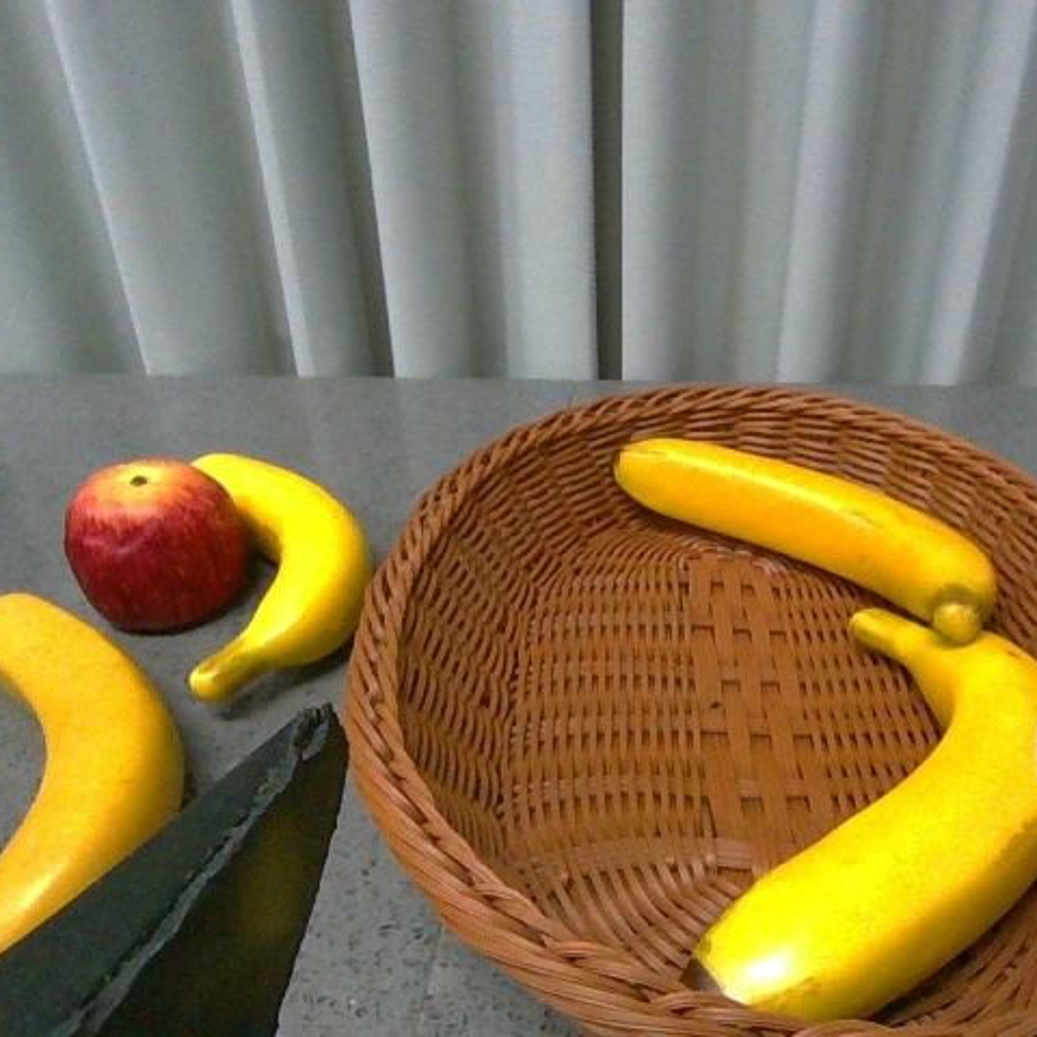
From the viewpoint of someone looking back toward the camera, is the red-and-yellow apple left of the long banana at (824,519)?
No.

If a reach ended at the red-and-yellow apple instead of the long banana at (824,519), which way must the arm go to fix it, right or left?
Right.

